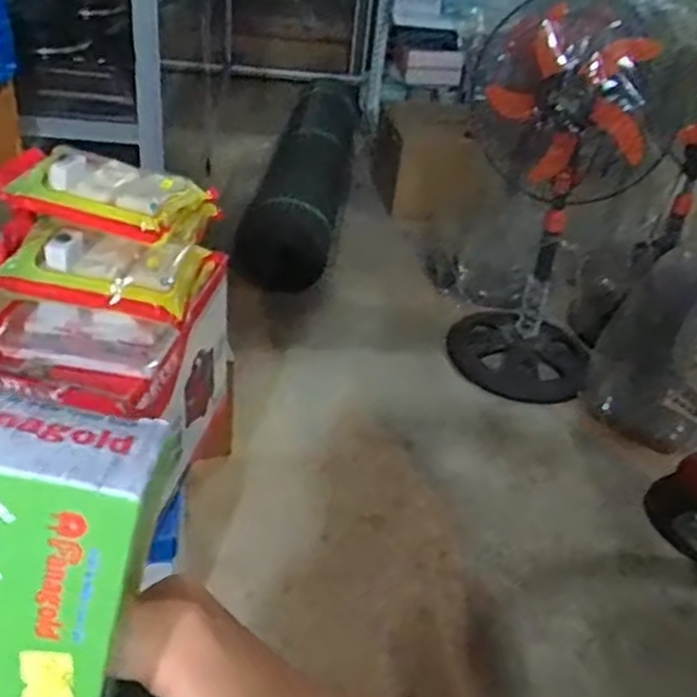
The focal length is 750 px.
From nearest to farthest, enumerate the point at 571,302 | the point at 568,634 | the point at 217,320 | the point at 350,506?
the point at 217,320 < the point at 568,634 < the point at 350,506 < the point at 571,302

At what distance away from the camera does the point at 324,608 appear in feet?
4.611

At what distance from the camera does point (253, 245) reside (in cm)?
244.3

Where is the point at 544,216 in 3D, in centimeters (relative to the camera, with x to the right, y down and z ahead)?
(50.4, -34.0, 191.5)

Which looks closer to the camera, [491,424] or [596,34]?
[596,34]

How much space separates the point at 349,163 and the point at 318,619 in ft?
6.377

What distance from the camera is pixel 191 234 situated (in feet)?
3.314

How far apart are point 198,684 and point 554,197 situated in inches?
64.23

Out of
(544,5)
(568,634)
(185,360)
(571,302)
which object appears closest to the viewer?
(185,360)

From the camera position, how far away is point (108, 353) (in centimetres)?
87.1

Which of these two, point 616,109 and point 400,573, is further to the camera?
point 616,109

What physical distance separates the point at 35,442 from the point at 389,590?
1314 millimetres

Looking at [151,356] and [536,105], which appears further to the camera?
[536,105]

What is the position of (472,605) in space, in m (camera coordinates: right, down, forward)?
(0.229, 0.475, 1.402)

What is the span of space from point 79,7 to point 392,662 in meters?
1.842

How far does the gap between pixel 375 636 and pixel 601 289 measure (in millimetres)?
1033

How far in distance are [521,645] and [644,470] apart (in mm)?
658

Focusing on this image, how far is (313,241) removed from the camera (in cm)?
231.0

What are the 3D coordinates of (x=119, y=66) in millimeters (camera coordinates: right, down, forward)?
(-507, -624, 1639)

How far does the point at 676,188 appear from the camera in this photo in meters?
2.133

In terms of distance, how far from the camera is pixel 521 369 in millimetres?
1959

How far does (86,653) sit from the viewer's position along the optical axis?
185 millimetres

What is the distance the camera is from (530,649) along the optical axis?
1.334 m
